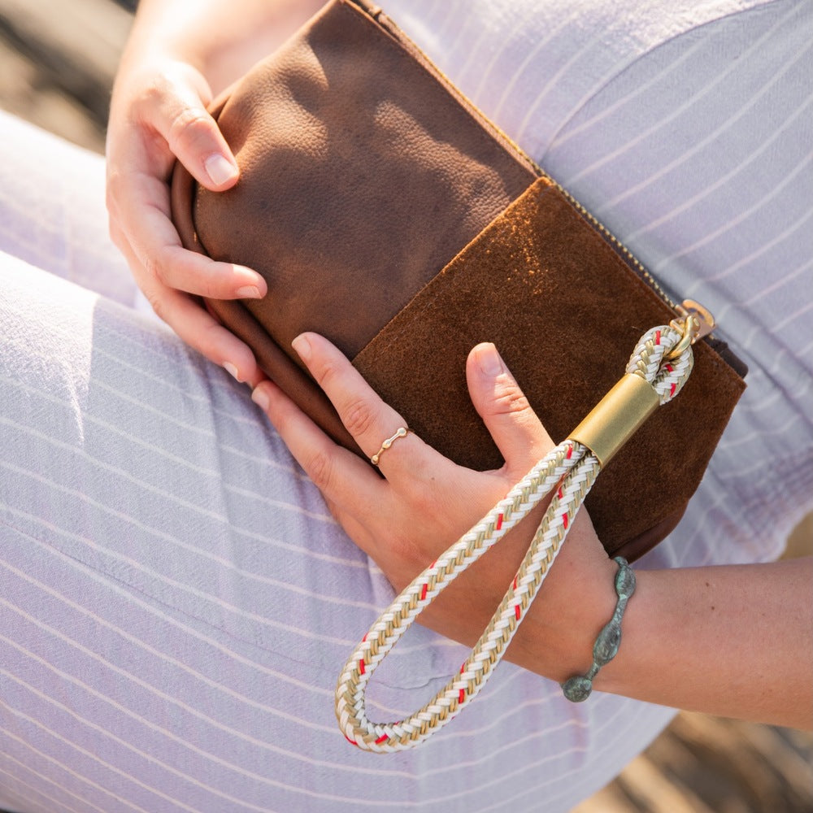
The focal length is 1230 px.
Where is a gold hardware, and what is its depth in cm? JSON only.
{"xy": [616, 417], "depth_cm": 46.8}
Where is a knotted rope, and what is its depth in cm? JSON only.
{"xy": [485, 534], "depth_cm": 45.6}
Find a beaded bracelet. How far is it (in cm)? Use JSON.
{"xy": [604, 637], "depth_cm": 48.3}
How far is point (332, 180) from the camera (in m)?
0.501
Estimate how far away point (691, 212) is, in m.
0.512
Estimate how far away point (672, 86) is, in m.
0.502
